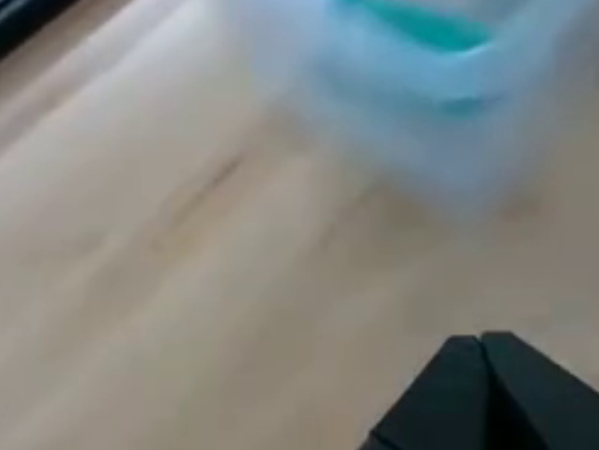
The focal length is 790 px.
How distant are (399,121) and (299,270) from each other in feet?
0.323

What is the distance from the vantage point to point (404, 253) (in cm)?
38.7

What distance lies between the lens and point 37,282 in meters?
0.421

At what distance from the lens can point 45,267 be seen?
1.393 feet

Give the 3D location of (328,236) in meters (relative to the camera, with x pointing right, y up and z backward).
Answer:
(0.016, -0.006, -0.400)

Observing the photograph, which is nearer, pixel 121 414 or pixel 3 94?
pixel 121 414

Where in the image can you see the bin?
(419, 8)

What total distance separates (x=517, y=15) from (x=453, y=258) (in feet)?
0.508

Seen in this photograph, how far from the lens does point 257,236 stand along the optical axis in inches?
16.07

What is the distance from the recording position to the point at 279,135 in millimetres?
433

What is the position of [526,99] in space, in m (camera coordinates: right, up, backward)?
(0.122, 0.067, -0.413)

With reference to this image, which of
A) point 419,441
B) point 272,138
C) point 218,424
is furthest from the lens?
point 272,138

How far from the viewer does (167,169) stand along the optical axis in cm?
43.7

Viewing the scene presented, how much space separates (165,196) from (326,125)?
0.306 feet

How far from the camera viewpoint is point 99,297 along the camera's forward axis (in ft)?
1.345

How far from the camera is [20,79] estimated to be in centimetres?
48.7

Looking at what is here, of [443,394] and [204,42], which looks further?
[204,42]

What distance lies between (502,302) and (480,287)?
0.042ft
